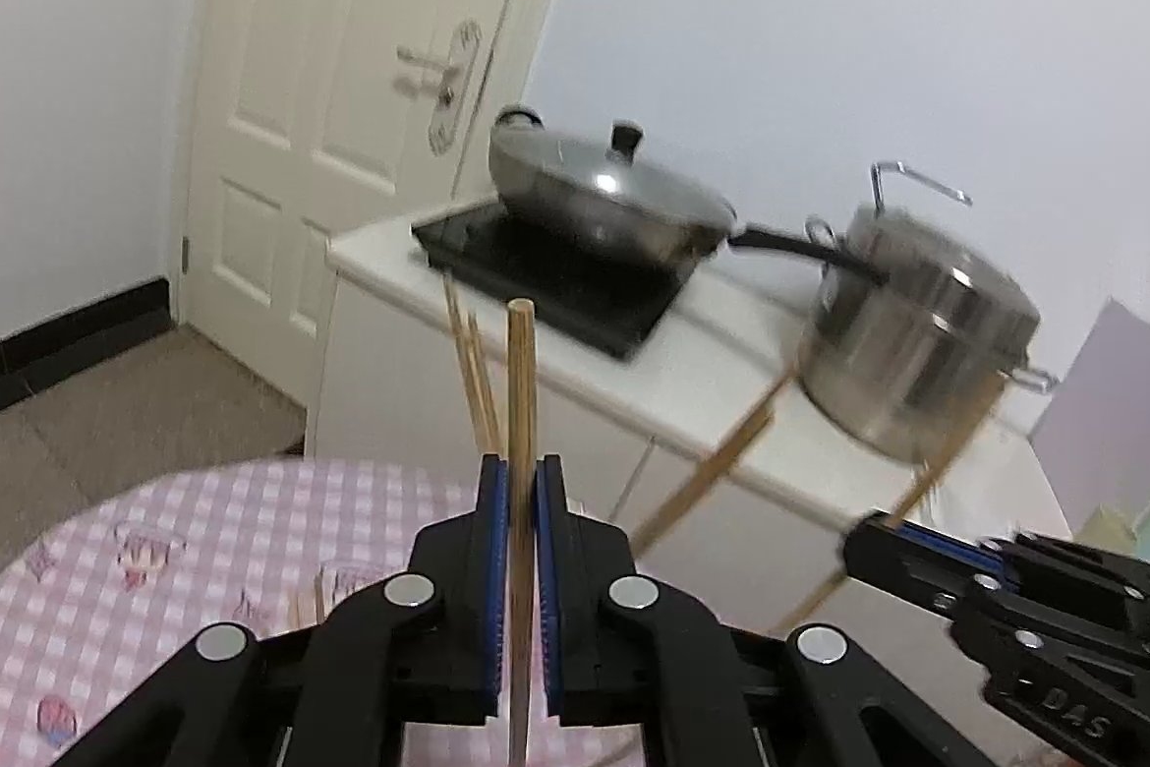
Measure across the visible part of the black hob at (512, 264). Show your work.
Physical span ≈ 28.1 cm
Edges: (414, 233), (663, 313)
Span in pixels = sqrt((663 - 414)^2 + (313 - 233)^2) = 262 px
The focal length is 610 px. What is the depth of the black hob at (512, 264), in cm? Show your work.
Depth = focal length * physical span / span in pixels = 610 * 28.1 / 262 = 65.4 cm
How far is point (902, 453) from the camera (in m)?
0.590
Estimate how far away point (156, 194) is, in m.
1.489
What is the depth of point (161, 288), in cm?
163.3
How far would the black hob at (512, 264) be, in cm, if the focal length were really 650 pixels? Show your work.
Depth = focal length * physical span / span in pixels = 650 * 28.1 / 262 = 69.7 cm
